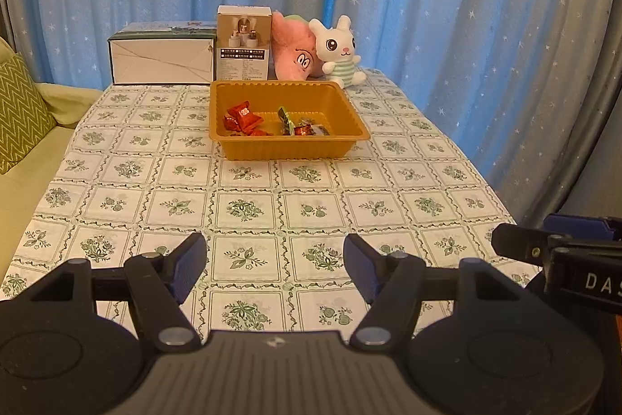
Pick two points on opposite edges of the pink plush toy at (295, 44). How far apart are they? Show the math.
True size ≈ 11.2 cm
Edge pixels: (272, 48), (315, 41)
Size in the image = √((315 − 272)² + (48 − 41)²) = 44 px
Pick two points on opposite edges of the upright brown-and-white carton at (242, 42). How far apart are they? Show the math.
True size ≈ 13.1 cm
Edge pixels: (216, 42), (270, 44)
Size in the image = √((270 − 216)² + (44 − 42)²) = 54 px
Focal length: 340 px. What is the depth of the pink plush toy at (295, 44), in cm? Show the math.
Depth = focal length × true size / size in the image = 340 × 11.2 / 44 = 86.5 cm
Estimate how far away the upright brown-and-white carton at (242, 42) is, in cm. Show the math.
Depth = focal length × true size / size in the image = 340 × 13.1 / 54 = 82.5 cm
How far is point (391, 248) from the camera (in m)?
0.439
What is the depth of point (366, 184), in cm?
55.3
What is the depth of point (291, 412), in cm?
4.1
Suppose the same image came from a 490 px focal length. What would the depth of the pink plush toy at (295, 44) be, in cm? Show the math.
Depth = focal length × true size / size in the image = 490 × 11.2 / 44 = 124.7 cm
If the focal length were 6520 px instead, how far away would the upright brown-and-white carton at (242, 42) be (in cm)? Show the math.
Depth = focal length × true size / size in the image = 6520 × 13.1 / 54 = 1581.7 cm
